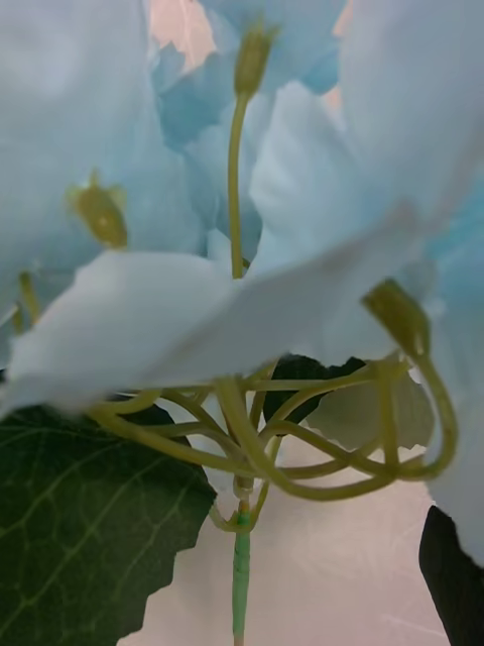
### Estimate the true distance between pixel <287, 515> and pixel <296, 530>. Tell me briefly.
They're about 0.3 inches apart.

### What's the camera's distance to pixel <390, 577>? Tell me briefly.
That's 5.5 inches.

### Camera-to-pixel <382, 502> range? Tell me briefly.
5.3 inches from the camera.

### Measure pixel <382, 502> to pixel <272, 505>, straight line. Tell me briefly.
Roughly 1.5 inches in a straight line.

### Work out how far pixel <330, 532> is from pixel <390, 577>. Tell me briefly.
It comes to 1.1 inches.

